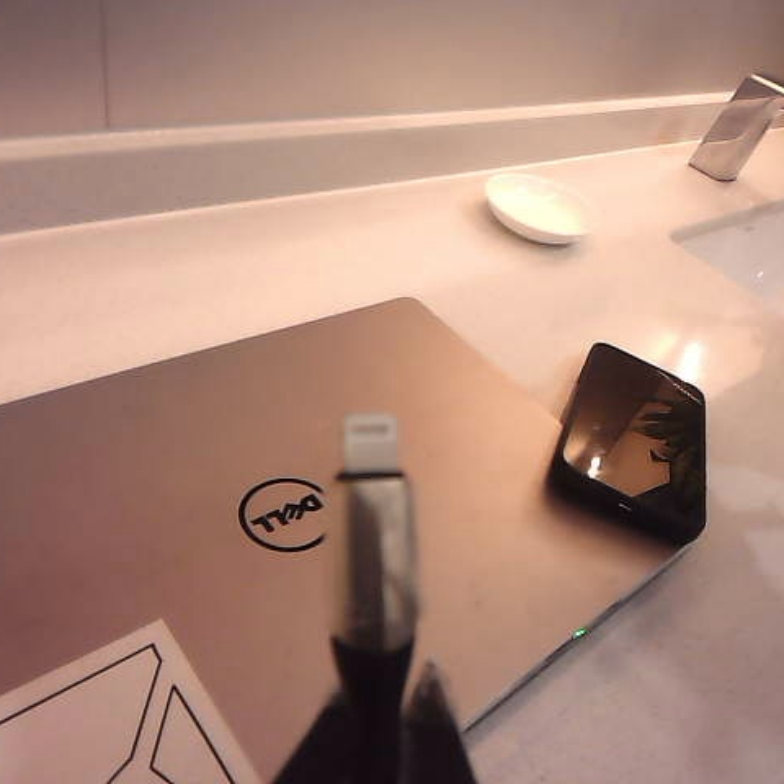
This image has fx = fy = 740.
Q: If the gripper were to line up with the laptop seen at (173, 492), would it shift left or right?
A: Left.
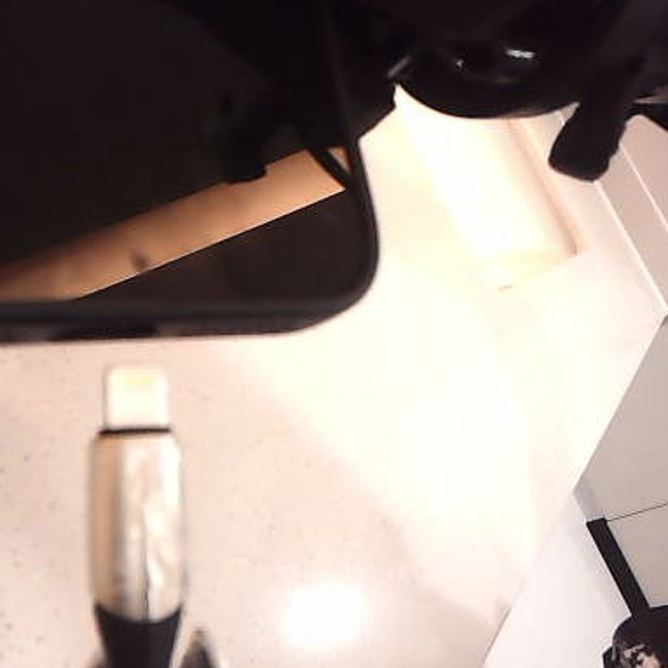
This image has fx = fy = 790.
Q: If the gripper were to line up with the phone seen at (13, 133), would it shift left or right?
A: Left.
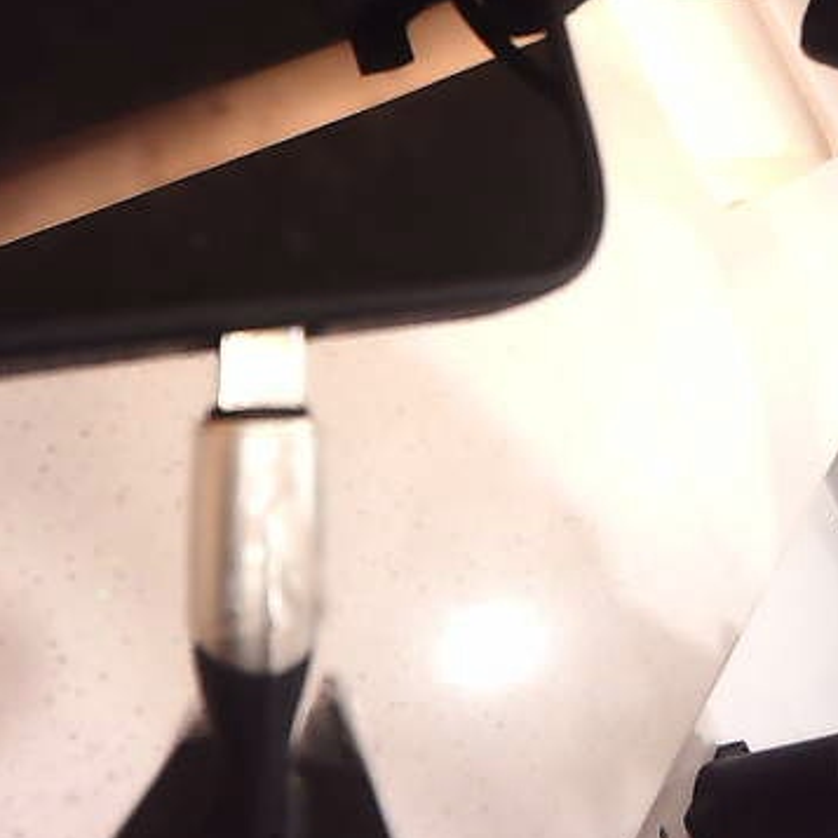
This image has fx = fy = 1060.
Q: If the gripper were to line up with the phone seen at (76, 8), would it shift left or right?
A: Left.
